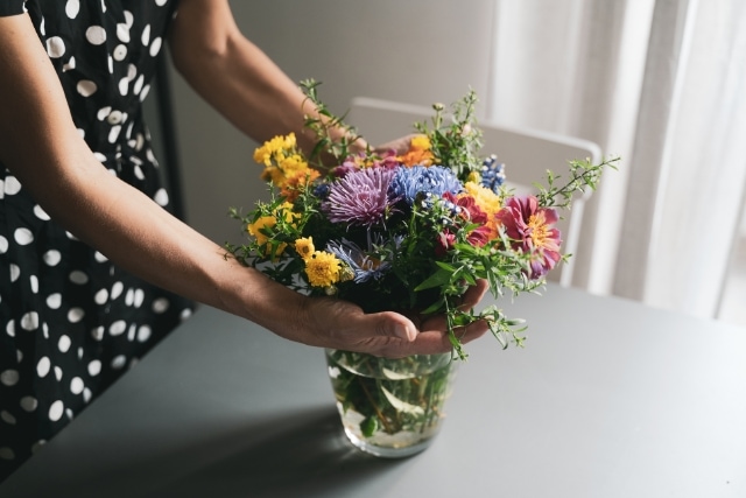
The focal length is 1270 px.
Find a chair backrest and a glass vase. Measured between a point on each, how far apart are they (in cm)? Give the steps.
Chair backrest: at (498, 141), depth ~ 167.6 cm
Glass vase: at (391, 399), depth ~ 123.3 cm
Gap in the image plane ~ 32.4 cm
Depth gap = 167.6 - 123.3 = 44.3 cm
Total distance = sqrt(gap in the image plane**2 + depth gap**2) = sqrt(32.4**2 + 44.3**2) = 54.9 cm
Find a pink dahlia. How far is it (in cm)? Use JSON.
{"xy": [532, 232], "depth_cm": 111.7}
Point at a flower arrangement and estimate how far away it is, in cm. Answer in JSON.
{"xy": [407, 221], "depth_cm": 115.3}
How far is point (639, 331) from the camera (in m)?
1.476
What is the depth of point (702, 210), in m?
1.807
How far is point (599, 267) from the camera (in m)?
1.970
